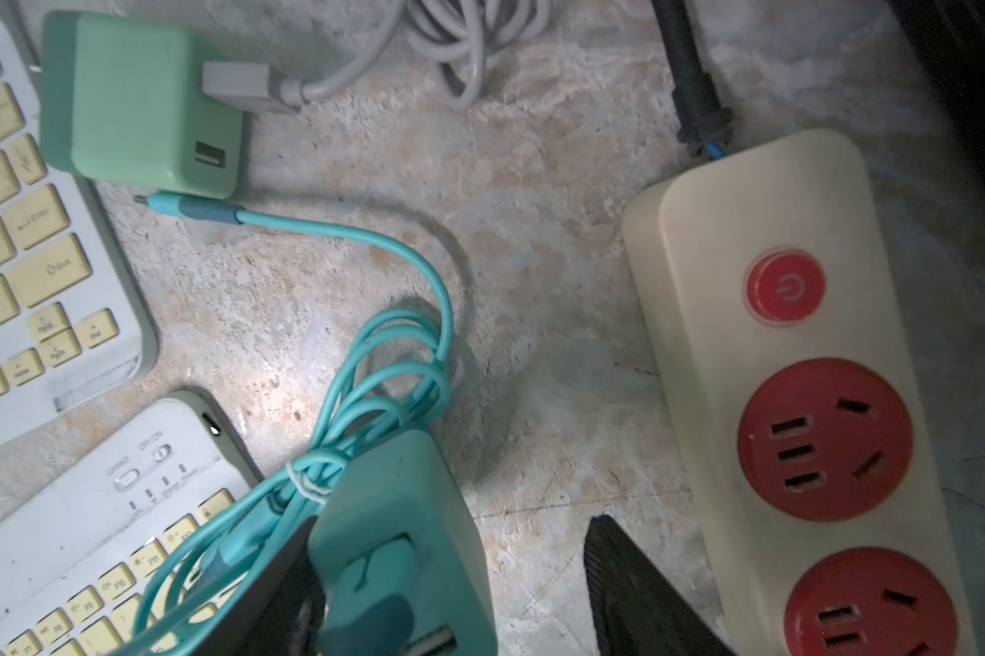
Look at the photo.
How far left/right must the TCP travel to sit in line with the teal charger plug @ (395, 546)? 0.010 meters left to line up with the teal charger plug @ (395, 546).
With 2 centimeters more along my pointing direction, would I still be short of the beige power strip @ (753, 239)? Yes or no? yes
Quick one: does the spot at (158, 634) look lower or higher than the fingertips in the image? The spot at (158, 634) is lower in the image.
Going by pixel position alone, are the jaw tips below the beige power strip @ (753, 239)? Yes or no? Yes.
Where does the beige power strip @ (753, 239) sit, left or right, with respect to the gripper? Right, judging by the image.
